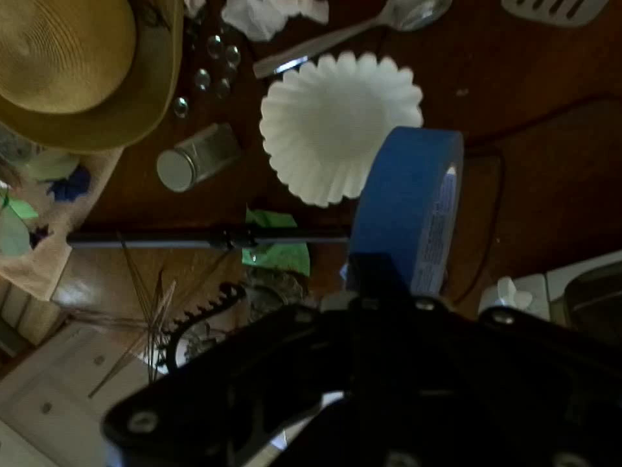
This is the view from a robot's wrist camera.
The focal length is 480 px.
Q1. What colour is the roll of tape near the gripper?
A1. Blue

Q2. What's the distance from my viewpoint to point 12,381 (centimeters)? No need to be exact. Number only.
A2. 150

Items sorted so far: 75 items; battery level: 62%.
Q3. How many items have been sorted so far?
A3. So far, 75 items have been sorted.

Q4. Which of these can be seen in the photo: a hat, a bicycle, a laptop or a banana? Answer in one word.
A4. Hat

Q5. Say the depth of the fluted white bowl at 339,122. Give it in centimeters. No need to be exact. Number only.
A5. 50

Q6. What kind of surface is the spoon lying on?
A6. The spoon is lying on a dark brown wooden surface.

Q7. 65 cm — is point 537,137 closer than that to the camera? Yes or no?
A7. Yes.

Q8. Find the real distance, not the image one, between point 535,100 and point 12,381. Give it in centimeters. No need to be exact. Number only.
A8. 170

